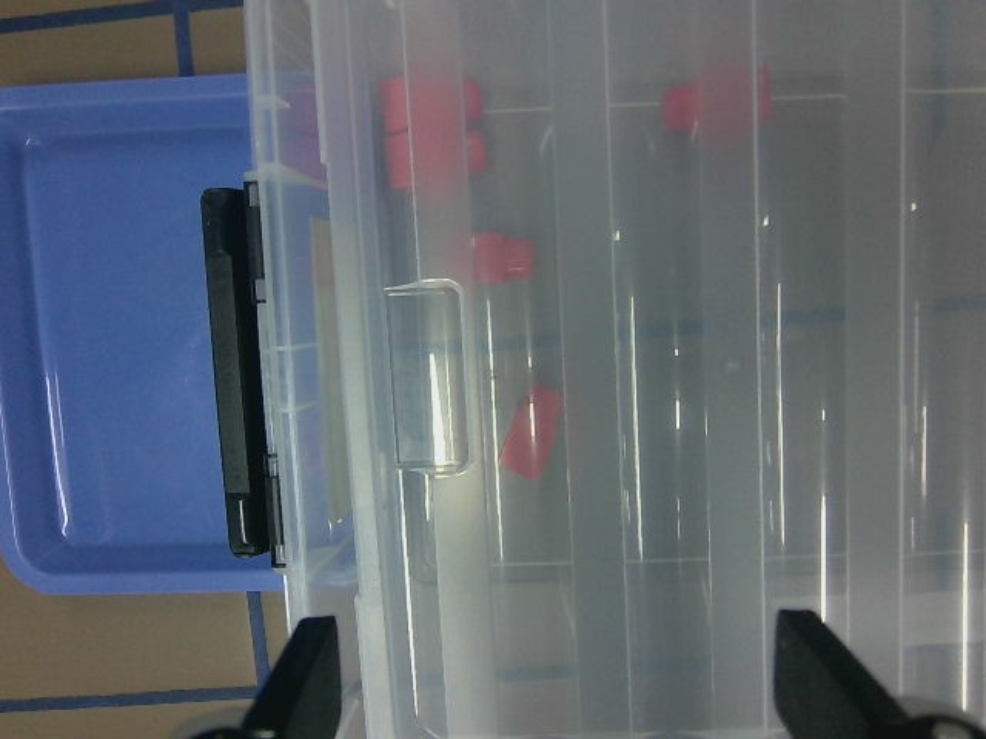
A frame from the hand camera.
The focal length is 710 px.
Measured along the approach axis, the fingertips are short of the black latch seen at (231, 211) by 174mm.
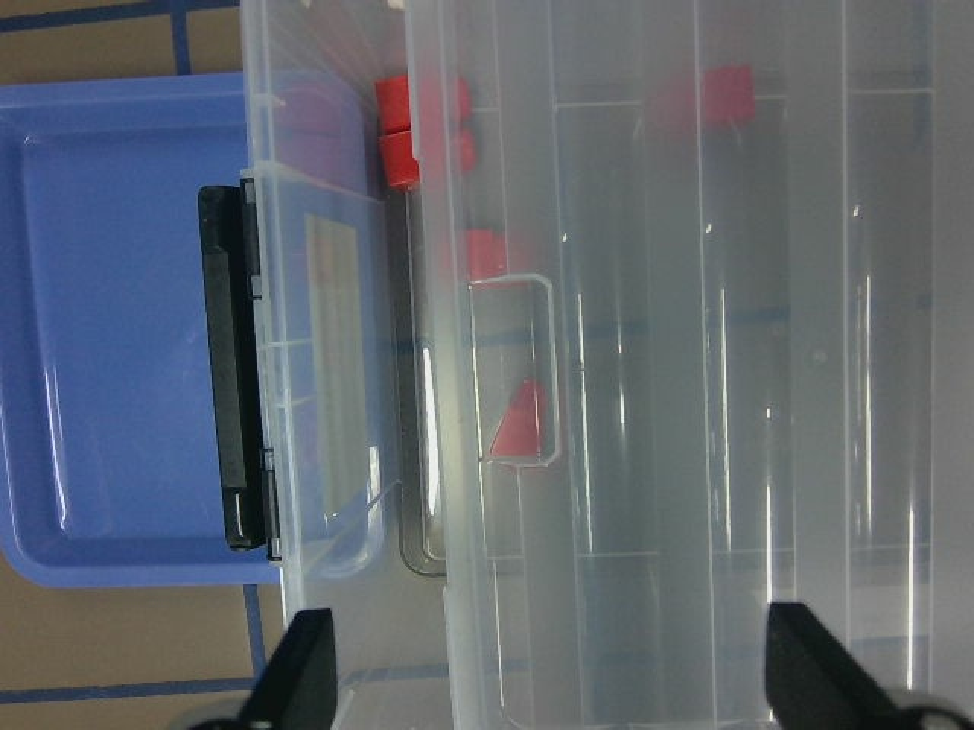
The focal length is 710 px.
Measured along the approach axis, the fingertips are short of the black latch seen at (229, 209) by 176mm.
